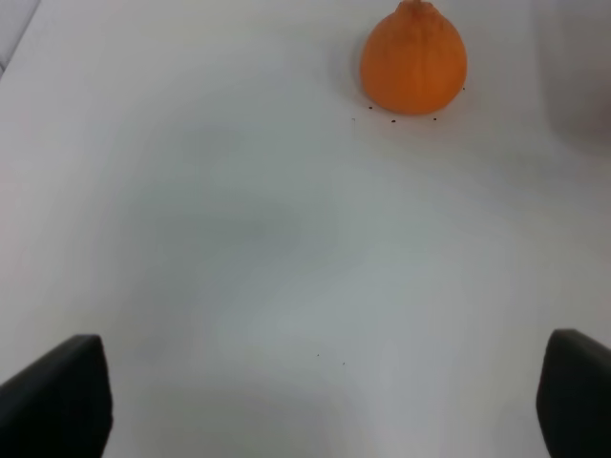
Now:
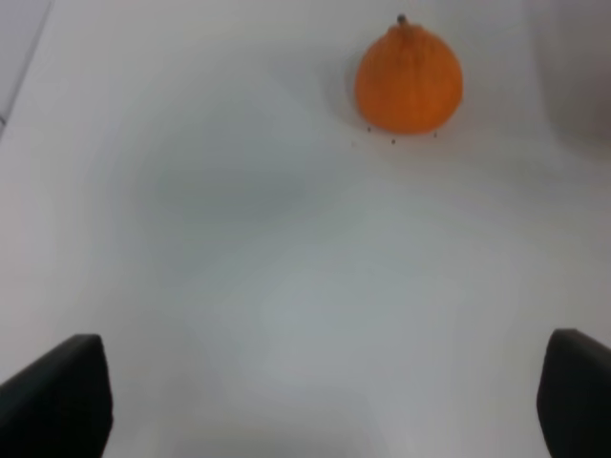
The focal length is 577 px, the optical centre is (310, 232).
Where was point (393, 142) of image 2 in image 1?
[394, 123]
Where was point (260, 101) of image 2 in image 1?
[264, 74]
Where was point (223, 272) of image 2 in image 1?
[214, 232]
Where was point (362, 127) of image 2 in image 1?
[364, 106]
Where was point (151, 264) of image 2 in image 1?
[141, 220]
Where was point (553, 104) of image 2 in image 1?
[553, 99]
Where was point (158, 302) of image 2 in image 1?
[146, 257]
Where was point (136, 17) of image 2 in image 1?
out of view
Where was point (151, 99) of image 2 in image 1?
[155, 63]
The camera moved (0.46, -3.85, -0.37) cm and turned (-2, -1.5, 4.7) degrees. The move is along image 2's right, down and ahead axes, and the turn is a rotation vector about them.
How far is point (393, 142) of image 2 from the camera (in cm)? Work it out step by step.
Same point in image 1: (394, 123)
Lens distortion: small
With the camera's turn undone = (394, 123) rotated by (2, 1.5, -4.7) degrees = (400, 94)
Shift in y = 94 - 142 = -48 px
Pixels from centre = 94 - 232 = -138 px
Depth = (focal length * move down - pixels from centre * move ahead) / shift = (577 * (-3.85) - (-138) * (-0.37)) / (-48) = (-2221.45 - 51.06) / (-48) = -2272.51 / (-48) = 47.3 cm
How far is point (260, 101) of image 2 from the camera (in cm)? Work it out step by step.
Same point in image 1: (264, 74)
Lens distortion: small
With the camera's turn undone = (264, 74) rotated by (2, 1.5, -4.7) degrees = (265, 56)
Shift in y = 56 - 101 = -45 px
Pixels from centre = 56 - 232 = -176 px
Depth = (focal length * move down - pixels from centre * move ahead) / shift = (577 * (-3.85) - (-176) * (-0.37)) / (-45) = (-2221.45 - 65.12) / (-45) = -2286.57 / (-45) = 50.8 cm
